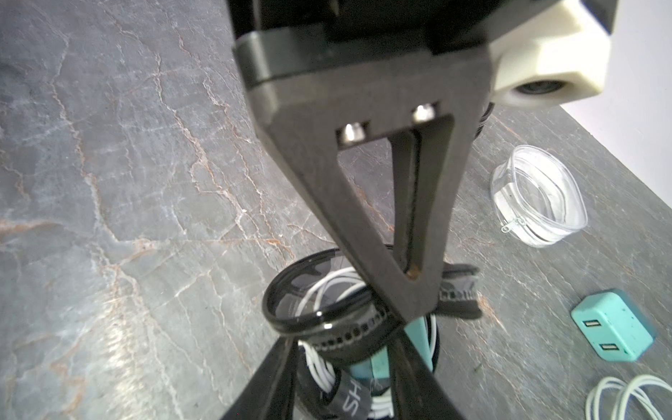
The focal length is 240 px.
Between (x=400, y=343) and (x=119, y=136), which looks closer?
(x=400, y=343)

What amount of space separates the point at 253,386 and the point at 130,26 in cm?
35.4

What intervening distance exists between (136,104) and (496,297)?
352mm

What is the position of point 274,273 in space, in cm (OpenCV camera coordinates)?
(-4.4, 4.2, 17.5)

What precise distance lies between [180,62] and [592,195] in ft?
1.73

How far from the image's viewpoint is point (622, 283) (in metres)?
0.25

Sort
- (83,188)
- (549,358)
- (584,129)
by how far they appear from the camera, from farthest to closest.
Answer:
(584,129) > (549,358) > (83,188)

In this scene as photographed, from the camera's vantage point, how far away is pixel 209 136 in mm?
216

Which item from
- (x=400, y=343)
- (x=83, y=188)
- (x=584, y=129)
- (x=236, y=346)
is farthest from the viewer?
(x=584, y=129)

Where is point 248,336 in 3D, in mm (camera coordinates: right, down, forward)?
(-54, 74, 154)

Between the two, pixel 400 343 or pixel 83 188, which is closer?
pixel 400 343

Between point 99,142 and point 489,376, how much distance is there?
0.34 metres

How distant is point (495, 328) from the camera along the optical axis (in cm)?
19.6

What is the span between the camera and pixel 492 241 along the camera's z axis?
239 mm

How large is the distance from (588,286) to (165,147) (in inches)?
16.40

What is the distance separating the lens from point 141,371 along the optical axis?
135mm

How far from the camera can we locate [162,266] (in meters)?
0.16

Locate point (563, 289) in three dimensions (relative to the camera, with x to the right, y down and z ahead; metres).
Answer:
(0.221, 0.072, 0.231)

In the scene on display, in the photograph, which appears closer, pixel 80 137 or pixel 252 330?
pixel 252 330

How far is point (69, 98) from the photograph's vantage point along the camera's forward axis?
20.0 cm

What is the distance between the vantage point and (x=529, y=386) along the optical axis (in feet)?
0.59

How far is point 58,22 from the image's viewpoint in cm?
23.5

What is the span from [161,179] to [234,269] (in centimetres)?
8.9
